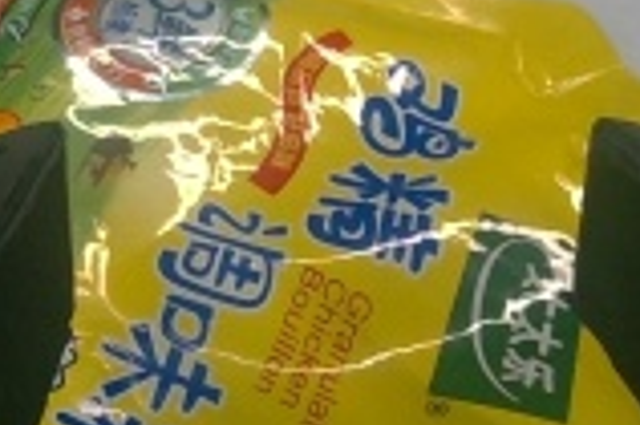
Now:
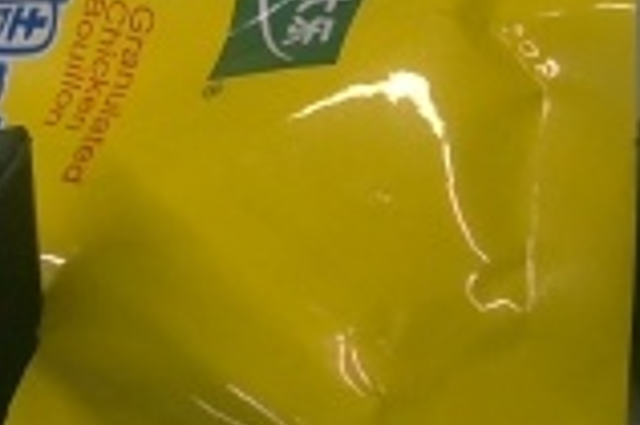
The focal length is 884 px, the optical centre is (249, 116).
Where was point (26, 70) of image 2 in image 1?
[234, 322]
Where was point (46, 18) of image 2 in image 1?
[259, 273]
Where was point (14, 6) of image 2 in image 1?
[220, 245]
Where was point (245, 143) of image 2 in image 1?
out of view
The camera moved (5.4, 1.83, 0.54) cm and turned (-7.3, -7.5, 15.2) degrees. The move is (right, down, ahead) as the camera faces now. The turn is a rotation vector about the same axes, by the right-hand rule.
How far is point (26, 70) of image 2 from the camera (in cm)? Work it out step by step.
In image 1: (234, 322)
Lens distortion: small
Without the rotation = (234, 322) rotated by (7.3, 7.5, -15.2) degrees = (387, 190)
Shift in x = 387 - 26 = 361 px
Pixels from centre = 387 - 249 = 138 px
Depth = (focal length · move right - pixels from centre · move ahead) / shift = (884 · 5.4 - 138 · 0.54) / 361 = (4773.6 - 74.52) / 361 = 4699.08 / 361 = 13.0 cm
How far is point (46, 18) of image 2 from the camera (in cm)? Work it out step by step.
In image 1: (259, 273)
Lens distortion: small
Without the rotation = (259, 273) rotated by (7.3, 7.5, -15.2) degrees = (400, 138)
Shift in x = 400 - 46 = 354 px
Pixels from centre = 400 - 249 = 151 px
Depth = (focal length · move right - pixels from centre · move ahead) / shift = (884 · 5.4 - 151 · 0.54) / 354 = (4773.6 - 81.54) / 354 = 4692.06 / 354 = 13.3 cm
